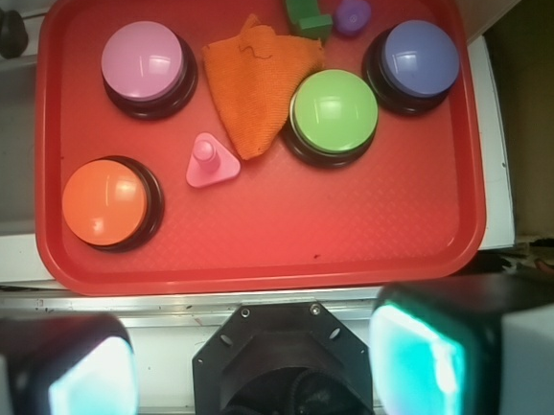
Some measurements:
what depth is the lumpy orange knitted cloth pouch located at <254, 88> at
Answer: 0.255 m
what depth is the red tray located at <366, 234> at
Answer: 0.298 m
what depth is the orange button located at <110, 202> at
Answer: 0.250 m
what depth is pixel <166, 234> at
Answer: 0.279 m
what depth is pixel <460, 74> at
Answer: 0.304 m
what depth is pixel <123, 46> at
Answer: 0.257 m
